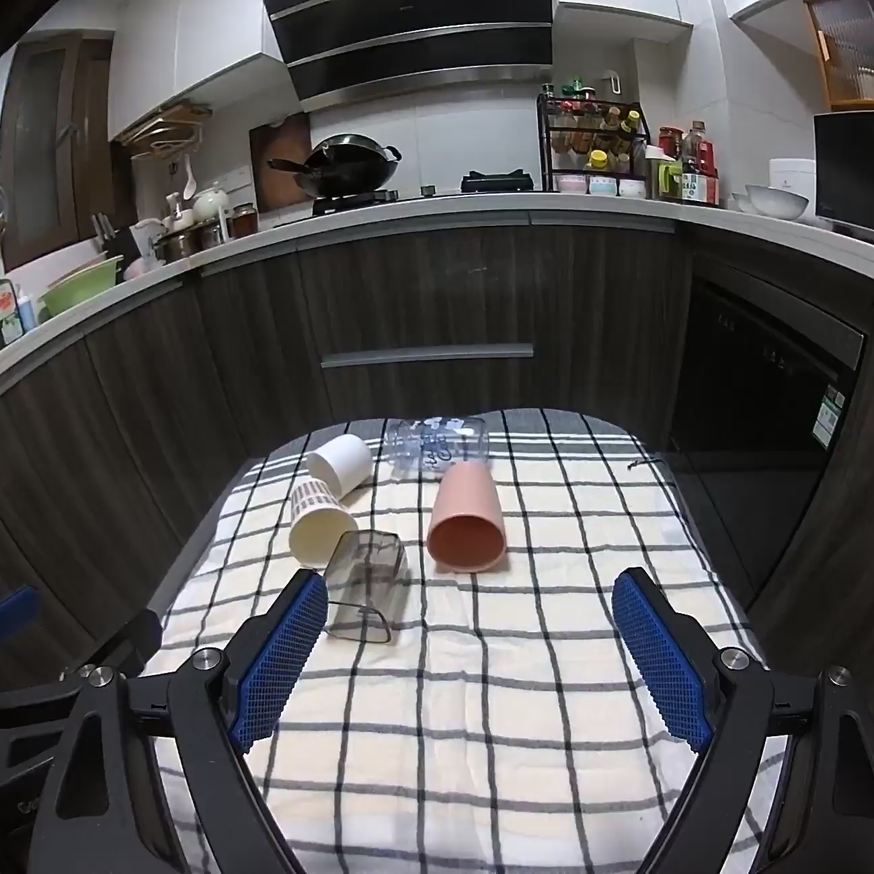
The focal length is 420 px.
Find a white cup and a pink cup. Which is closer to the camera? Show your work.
White cup: pixel (341, 462), depth ≈ 47.9 cm
Pink cup: pixel (464, 535), depth ≈ 41.2 cm
Depths: 41.2 < 47.9
Answer: pink cup
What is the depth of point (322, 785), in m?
0.224
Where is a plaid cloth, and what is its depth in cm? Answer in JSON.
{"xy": [502, 735], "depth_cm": 26.1}
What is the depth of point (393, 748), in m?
0.255
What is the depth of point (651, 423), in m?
1.127
